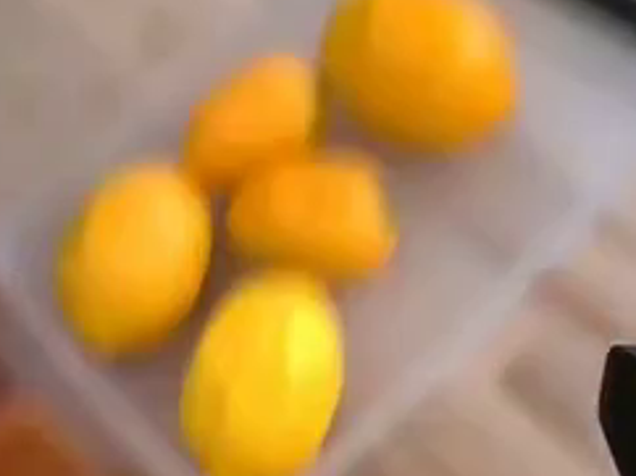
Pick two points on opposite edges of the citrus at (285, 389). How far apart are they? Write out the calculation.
Actual size ~ 6.0 cm
Endpoints: (193, 359), (336, 407)
Apparent size = sqrt((336 - 193)**2 + (407 - 359)**2) = 151 px
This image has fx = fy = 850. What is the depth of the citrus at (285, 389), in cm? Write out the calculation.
Depth = focal length * actual size / apparent size = 850 * 6.0 / 151 = 33.8 cm
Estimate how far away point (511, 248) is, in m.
0.396
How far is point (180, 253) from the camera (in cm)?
37.3
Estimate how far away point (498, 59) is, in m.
0.374
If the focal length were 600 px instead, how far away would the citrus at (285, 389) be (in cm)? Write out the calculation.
Depth = focal length * actual size / apparent size = 600 * 6.0 / 151 = 23.8 cm
